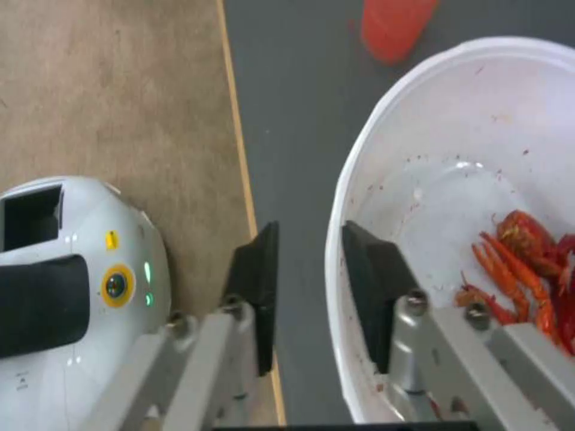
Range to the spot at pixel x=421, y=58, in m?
Around 0.29 meters.
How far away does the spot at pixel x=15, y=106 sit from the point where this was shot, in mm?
Around 1147 millimeters.
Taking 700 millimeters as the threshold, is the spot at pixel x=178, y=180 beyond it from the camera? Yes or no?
Yes.
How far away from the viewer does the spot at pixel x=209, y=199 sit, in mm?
Around 1092 millimeters.
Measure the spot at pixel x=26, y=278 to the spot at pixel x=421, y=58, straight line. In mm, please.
Around 909 millimeters.
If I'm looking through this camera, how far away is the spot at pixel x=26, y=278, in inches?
Around 28 inches.
